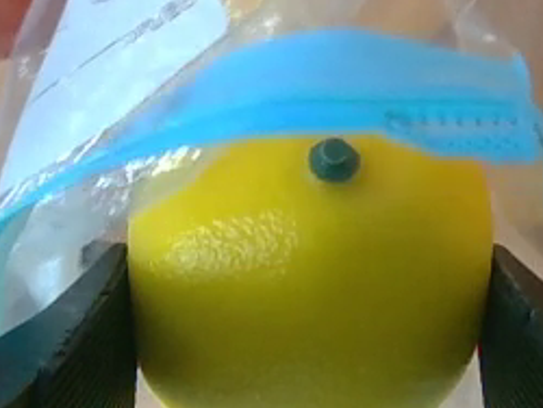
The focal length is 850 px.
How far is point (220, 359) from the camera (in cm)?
11.8
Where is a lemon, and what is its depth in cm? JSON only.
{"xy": [313, 274], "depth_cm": 11.4}
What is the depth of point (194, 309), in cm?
11.7
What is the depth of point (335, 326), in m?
0.115
